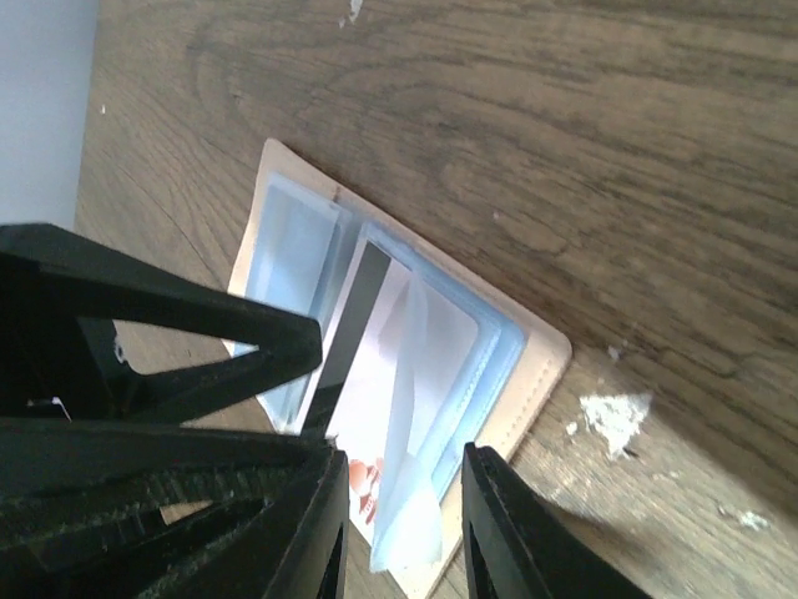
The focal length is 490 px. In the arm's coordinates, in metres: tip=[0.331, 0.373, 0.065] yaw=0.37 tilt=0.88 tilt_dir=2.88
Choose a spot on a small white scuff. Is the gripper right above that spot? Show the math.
Small white scuff: at (616, 417)
Going straight down, the gripper lands at: (522, 435)
Gap right in the image ≈ 0.023 m
Gap up in the image ≈ 0.007 m
Image right, in the arm's axes = (cos(yaw), sin(yaw)) = (cos(0.37), sin(0.37)) = (0.932, 0.362)
Image up, in the arm's axes = (-sin(yaw), cos(yaw)) = (-0.362, 0.932)
Move = gap right · image right + gap up · image up = 0.023 · (0.932, 0.362) + 0.007 · (-0.362, 0.932) = (0.019, 0.015) m
Goal = tip + move = (0.331, 0.373) + (0.019, 0.015) = (0.350, 0.388) m
Length of the move = √(0.019² + 0.015²) = 0.024 m
Lined up (within 0.02 m)? 0.024 ≥ 0.02, so no
